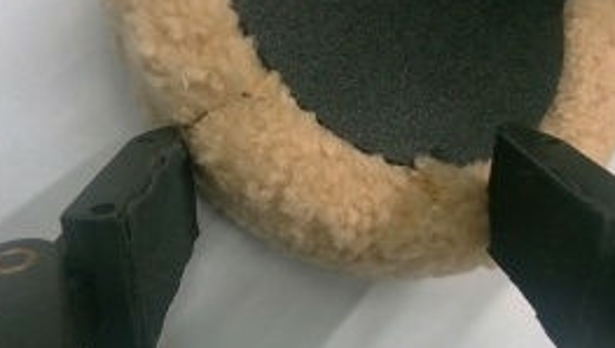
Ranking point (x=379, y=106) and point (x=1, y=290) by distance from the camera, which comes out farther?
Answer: Point (x=379, y=106)
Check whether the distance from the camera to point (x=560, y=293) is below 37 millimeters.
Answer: No
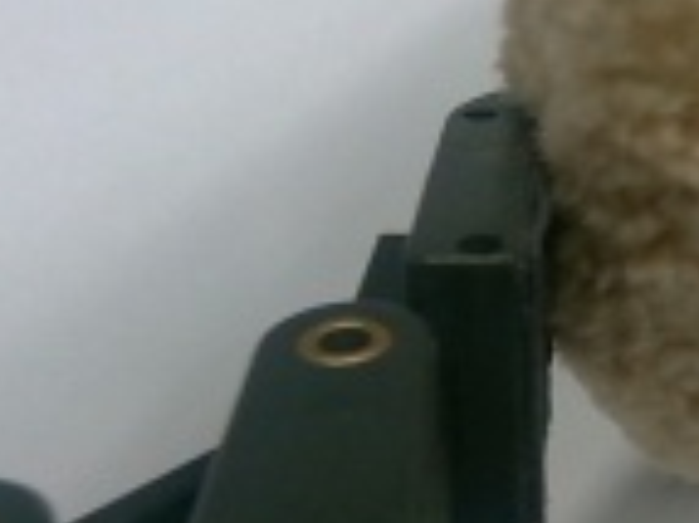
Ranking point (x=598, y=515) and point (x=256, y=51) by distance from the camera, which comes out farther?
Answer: Point (x=256, y=51)
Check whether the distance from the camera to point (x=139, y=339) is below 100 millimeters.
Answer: No
